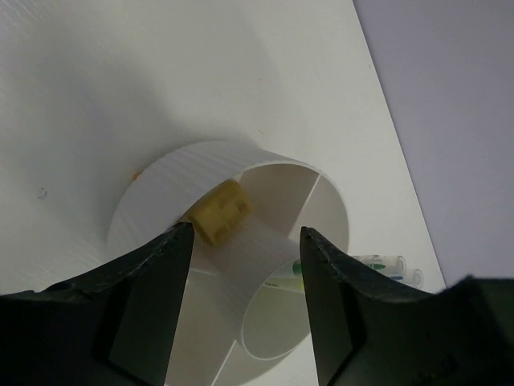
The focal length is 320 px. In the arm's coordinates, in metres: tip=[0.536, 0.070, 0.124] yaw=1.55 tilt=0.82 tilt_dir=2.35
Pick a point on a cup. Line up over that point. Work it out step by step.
Cup: at (160, 201)
Going straight down, the gripper lands at: (162, 180)
Error right in the picture: about -0.025 m
Error up in the picture: about 0.009 m, ignoring height (the point only appears below the landing spot because of the viewpoint)
Picture right, in the arm's axes = (cos(yaw), sin(yaw)) = (cos(1.55), sin(1.55)) = (0.021, 1.000)
Picture up, in the arm's axes = (-sin(yaw), cos(yaw)) = (-1.000, 0.021)
Move = error right * picture right + error up * picture up = -0.025 * (0.021, 1.000) + 0.009 * (-1.000, 0.021) = (-0.010, -0.025) m
Target = tip + move = (0.536, 0.070) + (-0.010, -0.025) = (0.526, 0.045) m
Distance to move = sqrt((-0.010)^2 + (-0.025)^2) = 0.027 m
Lined up already (within 0.02 m)? 0.027 >= 0.02, so no
